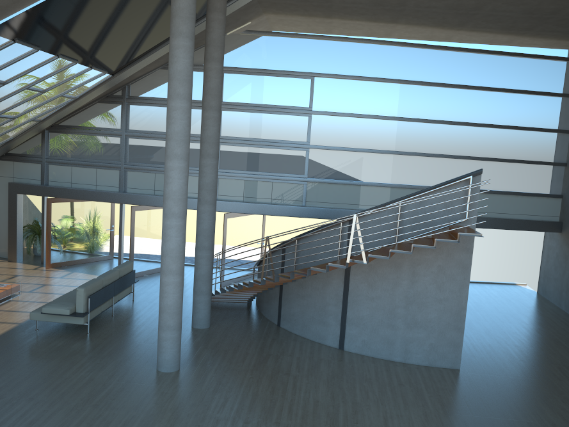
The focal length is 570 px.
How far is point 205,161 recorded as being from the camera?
11205mm

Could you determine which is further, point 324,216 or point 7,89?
point 324,216

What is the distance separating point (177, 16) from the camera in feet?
28.4

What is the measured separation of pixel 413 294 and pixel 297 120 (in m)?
6.52

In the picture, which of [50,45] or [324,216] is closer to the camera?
[50,45]

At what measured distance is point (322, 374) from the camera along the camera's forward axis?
957cm

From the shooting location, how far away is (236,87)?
15.0m

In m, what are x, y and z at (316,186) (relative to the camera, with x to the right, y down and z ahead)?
(0.86, -0.72, 15.20)

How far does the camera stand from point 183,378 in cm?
906

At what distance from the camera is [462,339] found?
10131 millimetres

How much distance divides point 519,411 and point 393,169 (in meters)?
7.92

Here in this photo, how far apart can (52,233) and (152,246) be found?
9.02 feet

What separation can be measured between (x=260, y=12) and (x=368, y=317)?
27.0ft

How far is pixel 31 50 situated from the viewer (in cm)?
1037

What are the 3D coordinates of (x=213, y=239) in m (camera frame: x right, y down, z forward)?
(-1.43, 0.53, 11.49)

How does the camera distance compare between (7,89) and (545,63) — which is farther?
(545,63)

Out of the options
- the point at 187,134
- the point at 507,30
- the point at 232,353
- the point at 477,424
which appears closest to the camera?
the point at 477,424

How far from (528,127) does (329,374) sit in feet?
31.8

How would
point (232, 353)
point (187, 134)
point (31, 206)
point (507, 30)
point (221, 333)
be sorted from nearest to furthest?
point (187, 134) < point (232, 353) < point (221, 333) < point (507, 30) < point (31, 206)

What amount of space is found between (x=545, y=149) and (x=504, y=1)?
5.22 metres

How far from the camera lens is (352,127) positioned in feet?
49.4

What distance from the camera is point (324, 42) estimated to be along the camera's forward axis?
14807 millimetres

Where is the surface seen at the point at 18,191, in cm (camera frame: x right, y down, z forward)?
(-748, -63, 1613)
